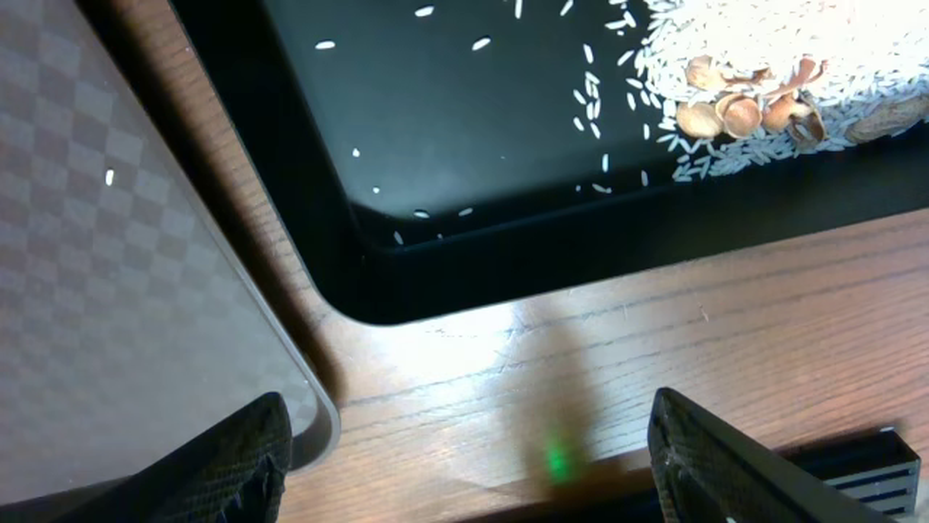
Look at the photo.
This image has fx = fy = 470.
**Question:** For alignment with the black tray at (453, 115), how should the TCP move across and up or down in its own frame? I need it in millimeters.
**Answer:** Shift 3mm to the left and 46mm up.

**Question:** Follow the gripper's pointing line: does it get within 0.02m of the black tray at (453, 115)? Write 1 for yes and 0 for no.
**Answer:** 0

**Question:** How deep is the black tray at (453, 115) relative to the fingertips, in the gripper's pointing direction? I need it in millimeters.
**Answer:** Close to 113mm.

